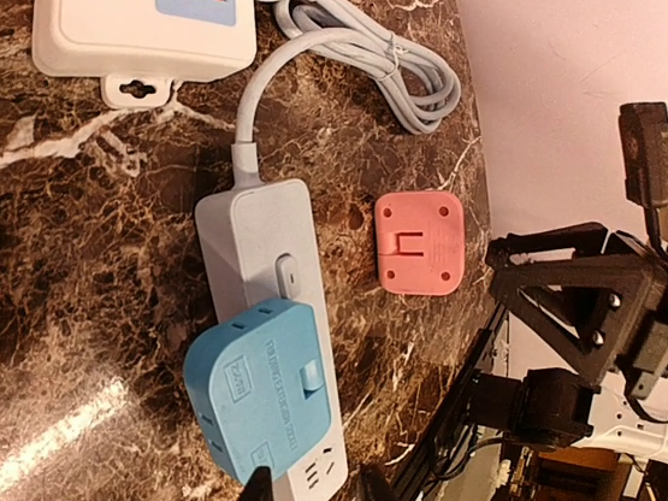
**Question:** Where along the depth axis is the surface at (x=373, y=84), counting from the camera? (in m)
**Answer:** approx. 0.263 m

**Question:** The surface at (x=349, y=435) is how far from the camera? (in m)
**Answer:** approx. 0.265 m

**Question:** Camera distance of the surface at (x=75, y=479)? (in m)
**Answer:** approx. 0.116 m

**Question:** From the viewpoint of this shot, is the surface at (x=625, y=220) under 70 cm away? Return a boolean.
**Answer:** true

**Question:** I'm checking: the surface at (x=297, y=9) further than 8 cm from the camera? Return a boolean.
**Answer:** true

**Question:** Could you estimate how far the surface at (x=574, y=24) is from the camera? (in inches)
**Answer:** approx. 15.6 in

